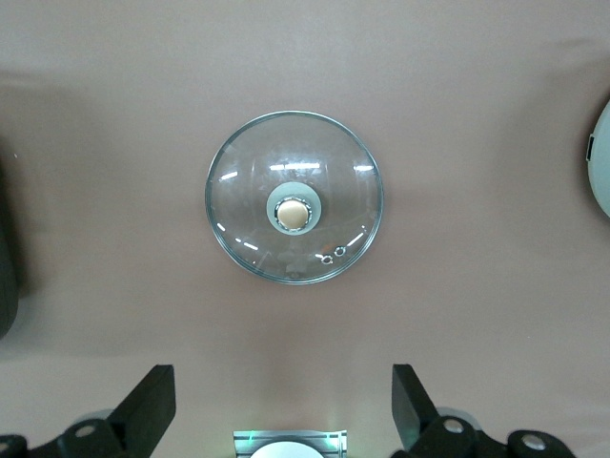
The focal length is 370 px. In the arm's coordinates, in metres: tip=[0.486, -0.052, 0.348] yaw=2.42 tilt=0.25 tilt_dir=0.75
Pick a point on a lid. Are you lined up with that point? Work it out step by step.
Lid: pixel (294, 197)
Where the gripper would land: (306, 193)
Gap right in the image ≈ -0.015 m
Gap up in the image ≈ -0.004 m
Image right, in the arm's axes = (cos(yaw), sin(yaw)) = (cos(2.42), sin(2.42)) = (-0.751, 0.661)
Image up, in the arm's axes = (-sin(yaw), cos(yaw)) = (-0.661, -0.751)
Move = gap right × image right + gap up × image up = -0.015 × (-0.751, 0.661) + (-0.004) × (-0.661, -0.751) = (0.014, -0.007) m
New position = tip + move = (0.486, -0.052) + (0.014, -0.007) = (0.500, -0.059) m
Distance to move = √(0.014² + (-0.007)²) = 0.016 m
Lined up (within 0.02 m)? 0.016 < 0.02, so yes
